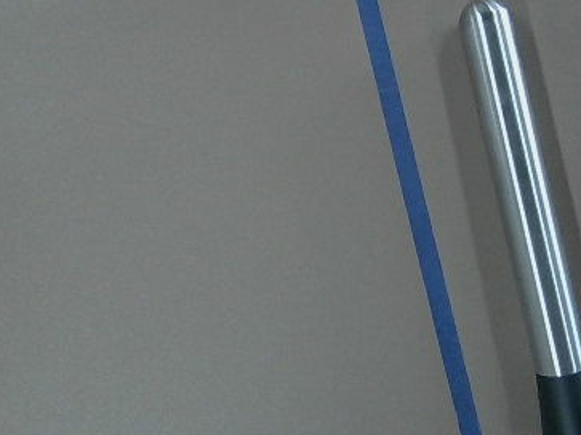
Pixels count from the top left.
In this picture, how far from the camera is the point at (146,109) (cm)? It's roughly 36 centimeters from the lens.
At what distance from the camera does the point at (114,320) appear (cm)? 37 centimeters, roughly.
Estimate the camera's range to the point at (117,66). Report lengths in cm. Depth: 36 centimeters.
Taking depth into account, what's the distance between the point at (509,247) and the point at (146,109) (cm)? They're about 18 centimeters apart.
What is the distance between the camera and the point at (535,23) (cm)? About 33 centimeters from the camera.
